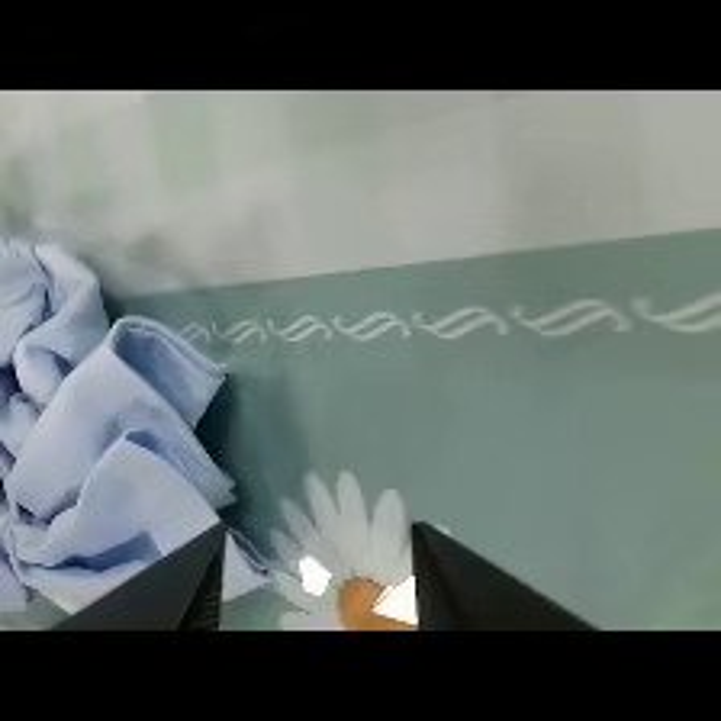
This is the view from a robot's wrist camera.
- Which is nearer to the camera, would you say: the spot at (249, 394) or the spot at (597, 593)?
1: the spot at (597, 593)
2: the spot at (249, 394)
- 1
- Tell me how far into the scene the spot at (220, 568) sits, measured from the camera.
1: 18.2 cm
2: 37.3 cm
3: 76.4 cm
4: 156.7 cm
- 1
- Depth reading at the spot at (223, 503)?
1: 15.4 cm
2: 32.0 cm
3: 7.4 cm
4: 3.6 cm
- 2
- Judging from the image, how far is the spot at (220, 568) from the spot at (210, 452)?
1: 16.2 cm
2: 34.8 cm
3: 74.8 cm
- 1
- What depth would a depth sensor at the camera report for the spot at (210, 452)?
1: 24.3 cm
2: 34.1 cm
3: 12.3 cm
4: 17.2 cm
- 2
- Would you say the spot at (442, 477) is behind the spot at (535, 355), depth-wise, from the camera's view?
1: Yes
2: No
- 1
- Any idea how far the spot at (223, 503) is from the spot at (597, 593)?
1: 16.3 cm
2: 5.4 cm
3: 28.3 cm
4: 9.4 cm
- 1
